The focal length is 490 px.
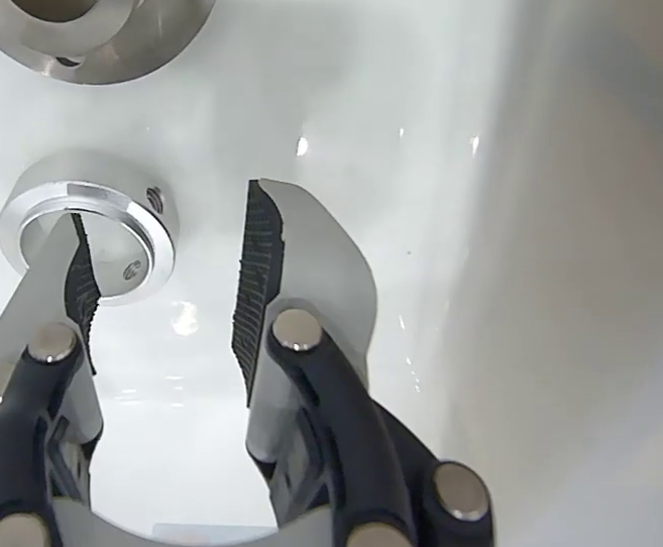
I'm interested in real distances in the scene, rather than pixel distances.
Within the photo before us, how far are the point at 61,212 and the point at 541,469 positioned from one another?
13.9 cm

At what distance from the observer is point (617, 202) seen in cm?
9.5

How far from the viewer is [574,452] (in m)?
0.121

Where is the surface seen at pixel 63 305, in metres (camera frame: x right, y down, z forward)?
(-0.053, 0.007, 0.088)

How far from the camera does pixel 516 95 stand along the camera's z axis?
0.378 feet

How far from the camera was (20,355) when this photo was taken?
77mm

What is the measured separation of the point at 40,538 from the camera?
0.053 m

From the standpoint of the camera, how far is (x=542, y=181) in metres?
0.120

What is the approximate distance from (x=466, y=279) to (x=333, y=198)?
5.3 centimetres

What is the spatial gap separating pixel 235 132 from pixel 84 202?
0.139ft

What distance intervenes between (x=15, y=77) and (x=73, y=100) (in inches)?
0.55

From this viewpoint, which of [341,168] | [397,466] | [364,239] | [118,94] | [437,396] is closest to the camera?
[397,466]

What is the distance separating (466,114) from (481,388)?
0.311ft

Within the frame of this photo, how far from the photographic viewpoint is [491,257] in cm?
15.1

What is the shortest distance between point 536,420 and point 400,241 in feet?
0.186

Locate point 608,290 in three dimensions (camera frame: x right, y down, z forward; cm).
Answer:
(4.9, 0.3, 10.1)

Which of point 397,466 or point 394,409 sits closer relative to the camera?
point 397,466

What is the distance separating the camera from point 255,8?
9.4 centimetres

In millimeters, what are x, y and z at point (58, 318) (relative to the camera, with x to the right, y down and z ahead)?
(-53, 9, 85)

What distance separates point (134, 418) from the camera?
0.226 m

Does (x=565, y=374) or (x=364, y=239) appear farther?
(x=364, y=239)

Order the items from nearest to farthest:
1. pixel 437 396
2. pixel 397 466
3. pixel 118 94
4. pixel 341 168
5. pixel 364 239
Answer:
pixel 397 466 → pixel 118 94 → pixel 341 168 → pixel 364 239 → pixel 437 396

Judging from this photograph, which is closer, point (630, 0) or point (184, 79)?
point (630, 0)
